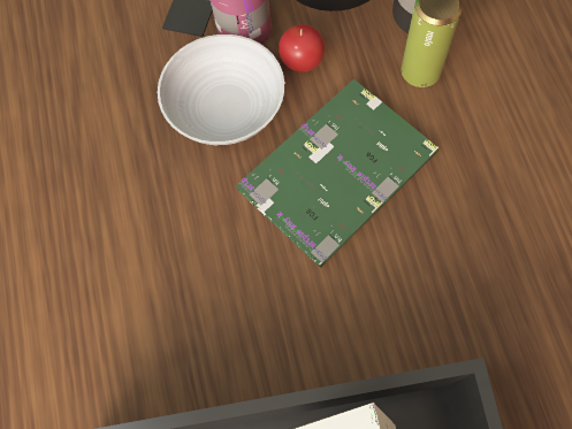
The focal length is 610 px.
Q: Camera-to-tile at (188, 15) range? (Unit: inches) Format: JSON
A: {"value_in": 33.7}
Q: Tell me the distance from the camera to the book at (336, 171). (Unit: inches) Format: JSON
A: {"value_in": 29.5}
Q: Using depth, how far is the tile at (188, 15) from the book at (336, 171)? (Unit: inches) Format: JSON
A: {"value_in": 12.5}
